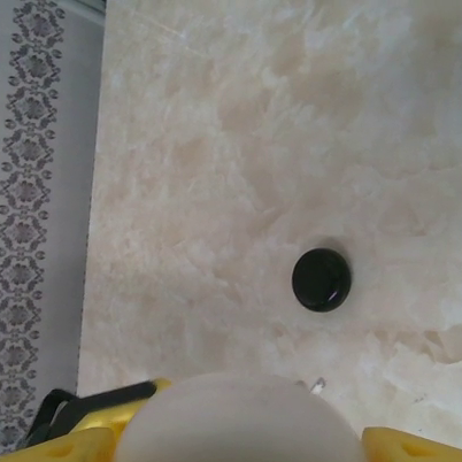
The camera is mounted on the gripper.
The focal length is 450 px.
Suppose the image were accidentally flipped top-to-bottom. On which side of centre would the black disc then be, right or left? right
Which way, left or right, would I slide the gripper in a photo edit to move it toward the black disc? right
